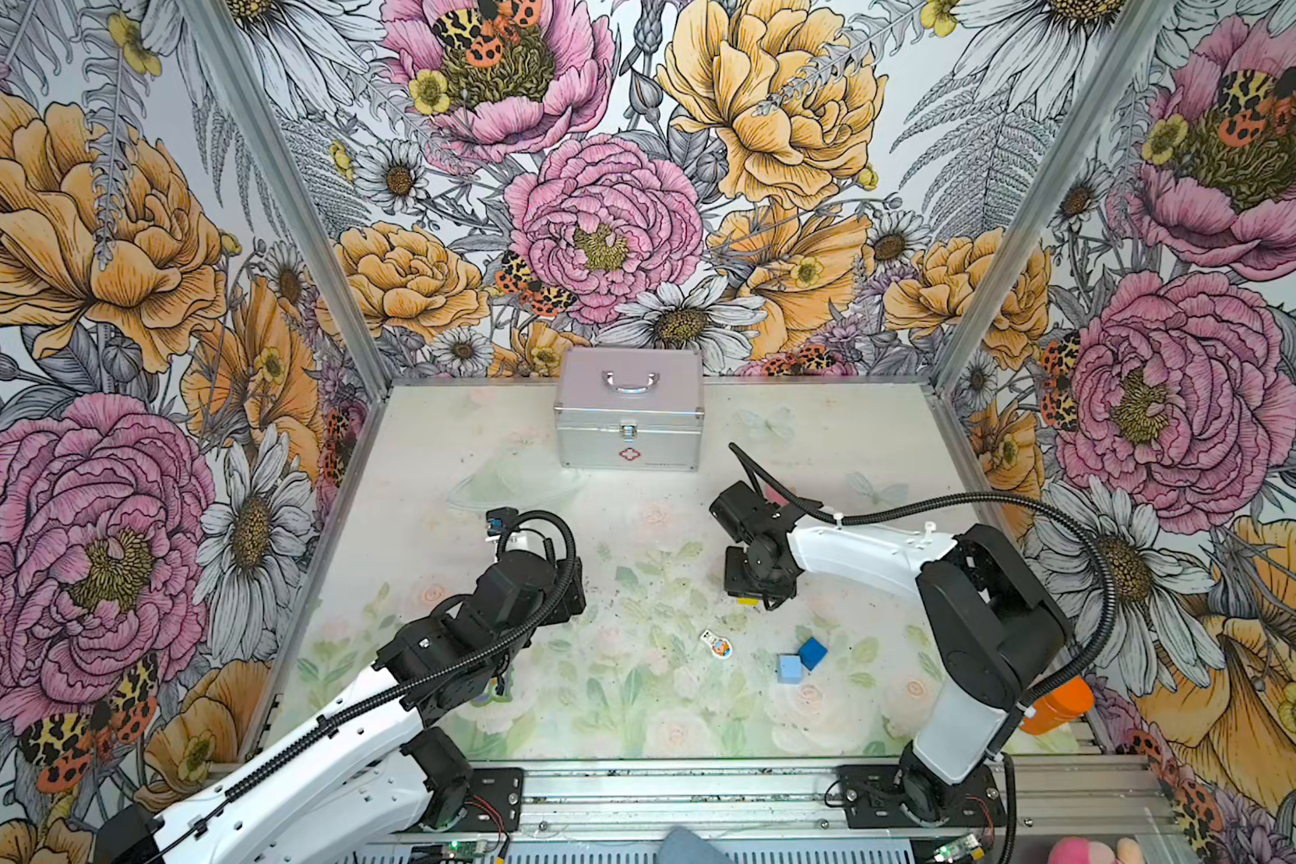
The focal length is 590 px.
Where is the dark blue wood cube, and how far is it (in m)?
(811, 652), 0.856 m
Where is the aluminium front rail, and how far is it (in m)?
(575, 825), 0.745 m
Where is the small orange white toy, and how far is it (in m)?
(720, 647), 0.869 m
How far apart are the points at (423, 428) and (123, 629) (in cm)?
57.8
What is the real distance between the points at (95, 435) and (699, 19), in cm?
87.0
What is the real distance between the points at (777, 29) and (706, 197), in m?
0.246
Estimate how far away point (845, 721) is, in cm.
82.1
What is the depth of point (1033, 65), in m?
0.826
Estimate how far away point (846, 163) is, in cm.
93.3
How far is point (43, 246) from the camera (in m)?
0.562
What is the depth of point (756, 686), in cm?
85.1
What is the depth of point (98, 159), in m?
0.616
